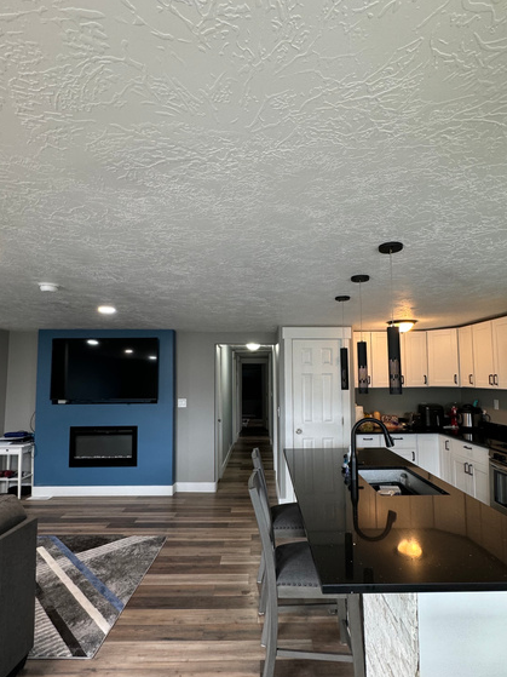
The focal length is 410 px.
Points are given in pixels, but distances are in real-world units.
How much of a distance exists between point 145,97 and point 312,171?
61cm

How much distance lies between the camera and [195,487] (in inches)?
226

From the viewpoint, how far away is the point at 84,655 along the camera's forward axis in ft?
7.39

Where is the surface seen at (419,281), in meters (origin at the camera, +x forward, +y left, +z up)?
(3.03, -1.23, 0.41)

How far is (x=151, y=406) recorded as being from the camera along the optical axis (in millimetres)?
5640

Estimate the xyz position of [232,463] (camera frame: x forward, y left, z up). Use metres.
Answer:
(7.85, 0.39, -2.41)

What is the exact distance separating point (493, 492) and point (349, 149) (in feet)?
13.4

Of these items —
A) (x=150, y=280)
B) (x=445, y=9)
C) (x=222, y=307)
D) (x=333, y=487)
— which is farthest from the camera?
(x=222, y=307)

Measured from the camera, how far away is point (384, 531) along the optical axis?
1.64 meters

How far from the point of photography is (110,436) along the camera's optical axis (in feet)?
18.5

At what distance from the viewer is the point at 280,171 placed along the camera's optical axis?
1.45m

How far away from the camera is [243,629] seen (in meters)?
2.48

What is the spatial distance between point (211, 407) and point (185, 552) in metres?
2.36

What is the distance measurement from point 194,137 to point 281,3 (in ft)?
1.66

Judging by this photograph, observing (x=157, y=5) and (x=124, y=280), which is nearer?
(x=157, y=5)

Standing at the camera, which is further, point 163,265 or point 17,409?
point 17,409

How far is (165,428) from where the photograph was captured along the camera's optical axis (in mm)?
5611

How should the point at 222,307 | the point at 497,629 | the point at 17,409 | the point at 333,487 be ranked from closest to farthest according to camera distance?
the point at 497,629, the point at 333,487, the point at 222,307, the point at 17,409

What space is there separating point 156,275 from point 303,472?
1711 millimetres

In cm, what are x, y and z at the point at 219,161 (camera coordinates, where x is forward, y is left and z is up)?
(138, 11, 58)

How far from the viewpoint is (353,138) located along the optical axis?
1.25 meters

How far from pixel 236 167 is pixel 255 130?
0.74 ft
